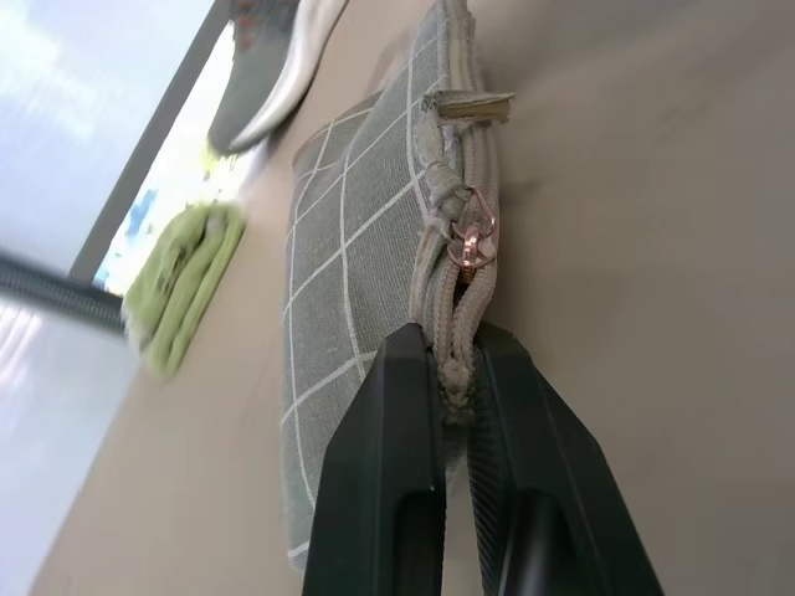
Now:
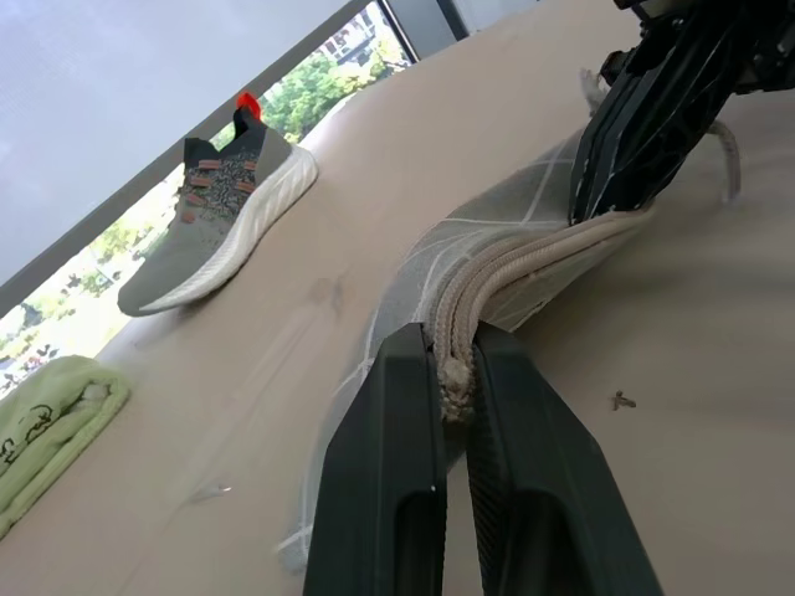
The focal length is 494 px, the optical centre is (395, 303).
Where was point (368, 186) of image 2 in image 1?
out of view
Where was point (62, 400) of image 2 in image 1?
[191, 234]
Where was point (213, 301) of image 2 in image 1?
[293, 122]
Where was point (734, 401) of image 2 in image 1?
out of view
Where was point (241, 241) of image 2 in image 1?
[303, 56]
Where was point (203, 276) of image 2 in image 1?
[277, 100]
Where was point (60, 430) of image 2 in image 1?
[199, 259]
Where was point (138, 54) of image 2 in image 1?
out of view
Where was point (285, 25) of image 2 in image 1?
out of view
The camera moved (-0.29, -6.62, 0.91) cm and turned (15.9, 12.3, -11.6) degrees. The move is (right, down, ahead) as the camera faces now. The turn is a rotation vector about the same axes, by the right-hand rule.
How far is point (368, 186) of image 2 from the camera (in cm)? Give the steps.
Same point in image 1: out of view, so can't triangulate
Depth by eye ~ 43.4 cm
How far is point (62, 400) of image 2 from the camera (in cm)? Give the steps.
Same point in image 1: (191, 234)
Lens distortion: small
Corrected for the turn = (191, 234) rotated by (-15.9, -12.3, 11.6) degrees = (63, 316)
Disparity in y = 316 - 400 = -84 px
Pixels from centre = 316 - 303 = 13 px
Depth = (focal length * move down - pixels from centre * move ahead) / disparity = (494 * (-6.62) - 13 * 0.91) / (-84) = (-3270.28 - 11.83) / (-84) = -3282.11 / (-84) = 39.1 cm
